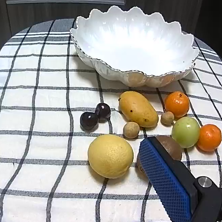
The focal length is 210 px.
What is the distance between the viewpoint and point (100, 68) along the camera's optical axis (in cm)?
35.4

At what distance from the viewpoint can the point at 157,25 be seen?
510mm

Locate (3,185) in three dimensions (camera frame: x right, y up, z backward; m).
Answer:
(-0.136, -0.106, -0.240)

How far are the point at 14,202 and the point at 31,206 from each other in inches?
0.89

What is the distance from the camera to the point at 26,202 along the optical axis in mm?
233

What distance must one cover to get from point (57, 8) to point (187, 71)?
2.534 feet

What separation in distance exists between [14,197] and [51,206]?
0.163 ft

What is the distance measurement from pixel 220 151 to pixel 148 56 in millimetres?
272

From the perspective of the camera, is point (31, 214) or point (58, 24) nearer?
point (31, 214)

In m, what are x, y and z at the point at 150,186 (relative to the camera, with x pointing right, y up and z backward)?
(0.060, -0.106, -0.278)

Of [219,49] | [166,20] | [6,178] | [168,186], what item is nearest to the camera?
[168,186]

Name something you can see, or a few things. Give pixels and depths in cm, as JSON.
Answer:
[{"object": "mango", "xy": [138, 108], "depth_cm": 33.3}, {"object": "lemon", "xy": [110, 155], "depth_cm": 24.8}, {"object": "checked tablecloth", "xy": [42, 187], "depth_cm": 25.2}, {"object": "white scalloped bowl", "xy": [134, 47], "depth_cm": 50.1}, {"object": "green apple", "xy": [185, 132], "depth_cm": 30.6}]

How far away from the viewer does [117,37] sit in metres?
0.511

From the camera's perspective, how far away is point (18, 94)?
353 mm

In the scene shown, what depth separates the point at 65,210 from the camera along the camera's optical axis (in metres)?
0.237

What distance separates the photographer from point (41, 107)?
1.132ft

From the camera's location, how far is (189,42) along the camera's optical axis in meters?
0.445

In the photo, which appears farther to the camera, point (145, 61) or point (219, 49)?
point (219, 49)
